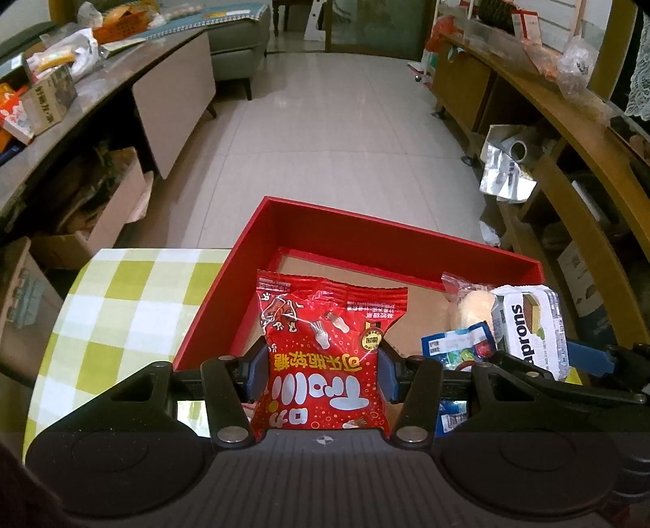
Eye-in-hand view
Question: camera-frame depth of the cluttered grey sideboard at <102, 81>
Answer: approx. 42.7 cm

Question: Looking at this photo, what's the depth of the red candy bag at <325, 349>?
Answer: approx. 13.6 cm

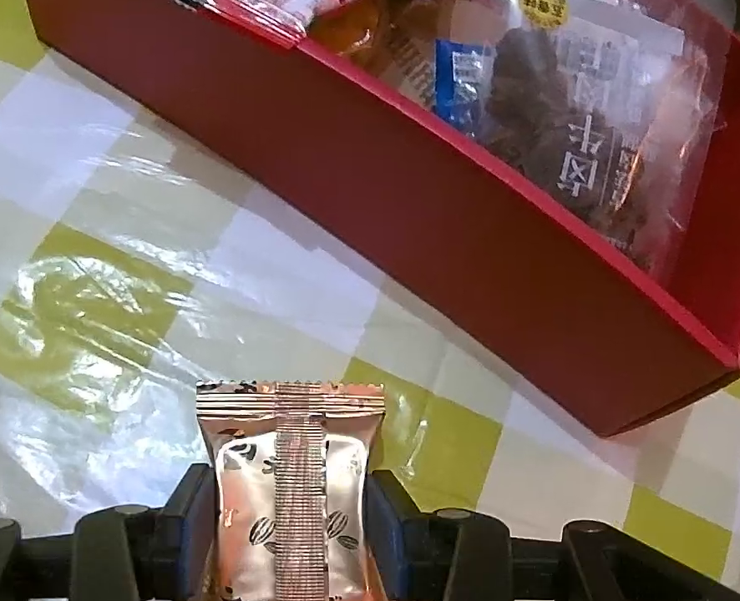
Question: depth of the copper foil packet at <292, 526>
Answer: approx. 13.5 cm

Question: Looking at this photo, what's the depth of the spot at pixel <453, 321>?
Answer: approx. 20.7 cm

